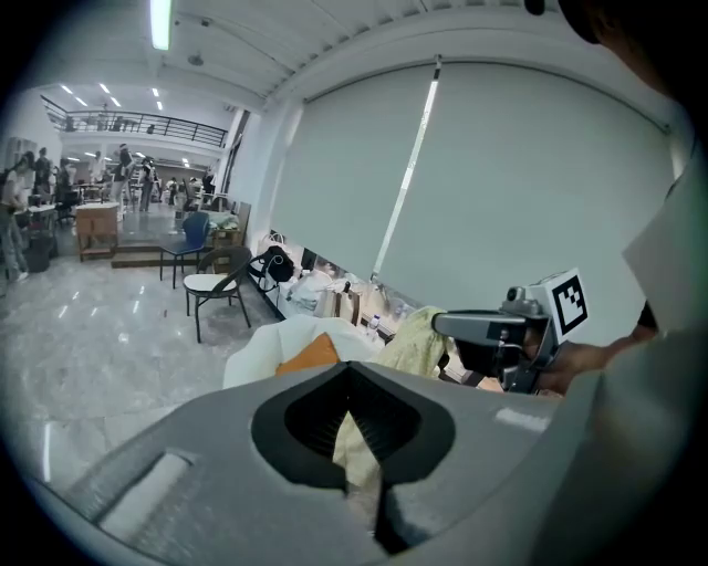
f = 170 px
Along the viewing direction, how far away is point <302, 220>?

158.6 cm.

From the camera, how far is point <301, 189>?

159.2 cm.

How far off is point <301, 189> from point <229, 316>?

146.8 cm.

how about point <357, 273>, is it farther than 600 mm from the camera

Yes.

